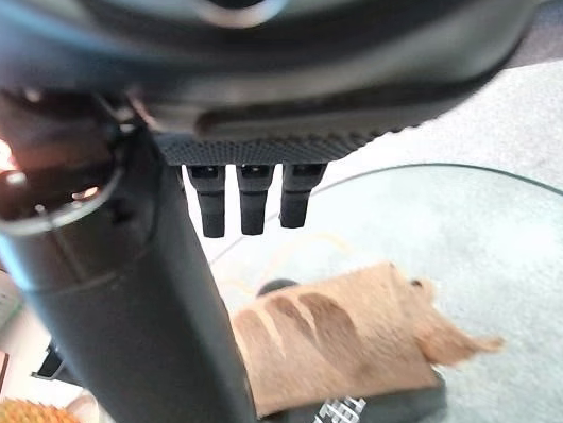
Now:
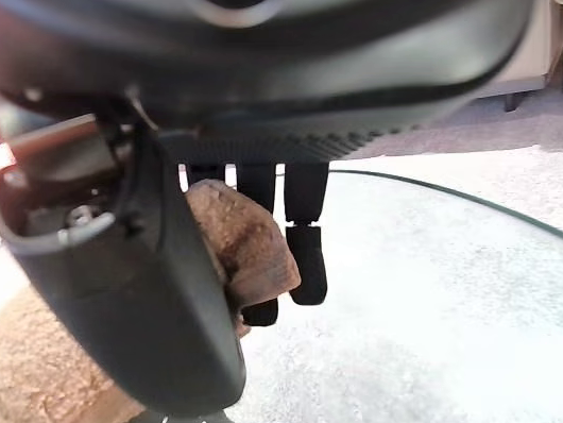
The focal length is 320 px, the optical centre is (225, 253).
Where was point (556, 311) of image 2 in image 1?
out of view
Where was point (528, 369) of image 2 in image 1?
out of view
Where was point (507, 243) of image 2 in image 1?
out of view
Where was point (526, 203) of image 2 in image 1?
out of view
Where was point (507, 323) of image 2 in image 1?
out of view
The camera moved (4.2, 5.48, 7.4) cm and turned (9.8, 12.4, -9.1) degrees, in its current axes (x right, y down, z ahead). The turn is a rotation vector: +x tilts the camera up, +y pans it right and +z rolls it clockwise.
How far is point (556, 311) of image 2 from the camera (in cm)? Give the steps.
Same point in image 1: out of view, so can't triangulate
Depth ≈ 41.2 cm
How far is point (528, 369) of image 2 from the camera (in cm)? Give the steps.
Same point in image 1: out of view, so can't triangulate
Depth ≈ 38.9 cm
